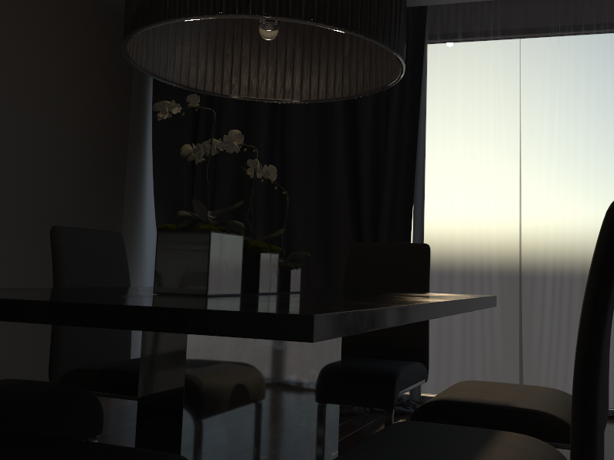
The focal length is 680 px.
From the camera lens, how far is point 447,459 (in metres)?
1.24

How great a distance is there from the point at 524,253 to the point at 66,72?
9.99 ft

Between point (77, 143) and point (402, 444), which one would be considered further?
point (77, 143)

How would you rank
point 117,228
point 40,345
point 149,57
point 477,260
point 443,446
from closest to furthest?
point 443,446, point 149,57, point 40,345, point 477,260, point 117,228

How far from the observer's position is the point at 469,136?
4430 millimetres

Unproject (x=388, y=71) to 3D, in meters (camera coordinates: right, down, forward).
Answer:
(0.24, -0.47, 1.97)

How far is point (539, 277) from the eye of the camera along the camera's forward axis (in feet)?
13.8

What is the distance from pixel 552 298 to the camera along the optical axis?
4210 millimetres

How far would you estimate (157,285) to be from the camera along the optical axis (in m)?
1.64

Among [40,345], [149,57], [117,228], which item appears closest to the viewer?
[149,57]

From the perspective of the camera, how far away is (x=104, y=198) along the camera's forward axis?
458 cm

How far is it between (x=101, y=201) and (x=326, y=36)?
3175 millimetres

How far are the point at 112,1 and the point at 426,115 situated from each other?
7.10 ft

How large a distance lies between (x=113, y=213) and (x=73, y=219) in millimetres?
396

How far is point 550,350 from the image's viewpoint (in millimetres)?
4190

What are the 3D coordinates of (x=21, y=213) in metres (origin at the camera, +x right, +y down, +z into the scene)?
(-1.58, -0.10, 3.91)

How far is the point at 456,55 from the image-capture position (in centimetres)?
446

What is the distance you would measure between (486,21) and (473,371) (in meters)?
2.30

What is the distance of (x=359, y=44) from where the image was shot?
5.75 feet

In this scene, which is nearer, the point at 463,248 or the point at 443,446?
the point at 443,446

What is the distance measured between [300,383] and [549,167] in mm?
2796

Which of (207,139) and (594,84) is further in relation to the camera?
(207,139)

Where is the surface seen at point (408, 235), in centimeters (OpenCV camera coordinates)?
(66, 3, 438)
